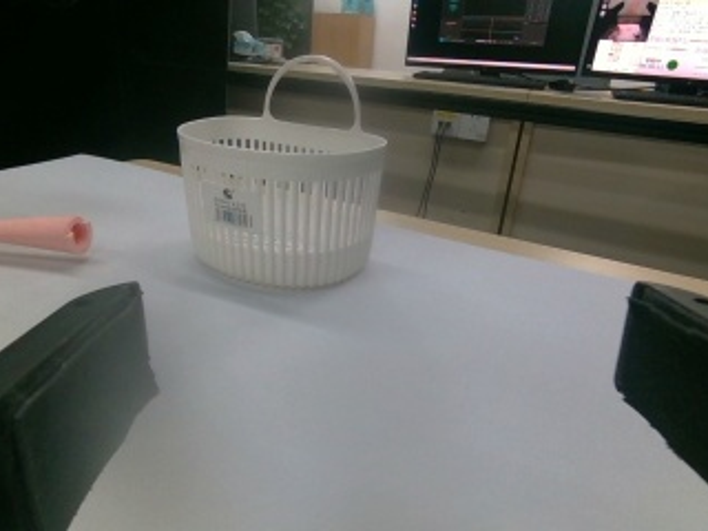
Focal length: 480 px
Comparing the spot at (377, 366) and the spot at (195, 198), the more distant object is the spot at (195, 198).
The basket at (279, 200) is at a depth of 314 mm.
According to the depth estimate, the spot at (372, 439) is 225 mm from the camera.
